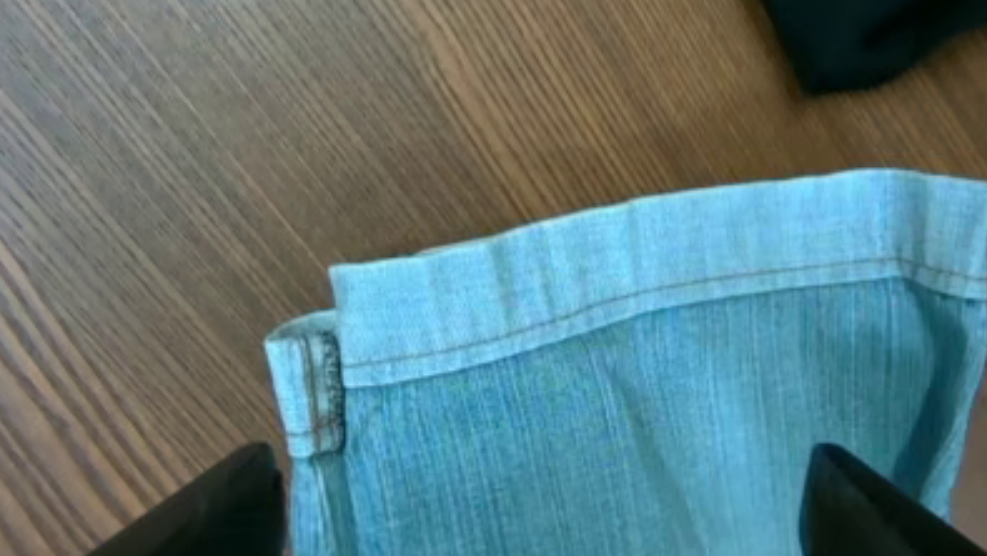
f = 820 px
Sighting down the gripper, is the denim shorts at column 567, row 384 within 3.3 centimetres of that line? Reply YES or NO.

NO

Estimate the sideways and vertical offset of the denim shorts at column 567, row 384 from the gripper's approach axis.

right 0.6 centimetres; down 7.4 centimetres

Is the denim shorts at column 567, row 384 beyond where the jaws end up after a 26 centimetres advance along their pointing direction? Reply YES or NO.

NO

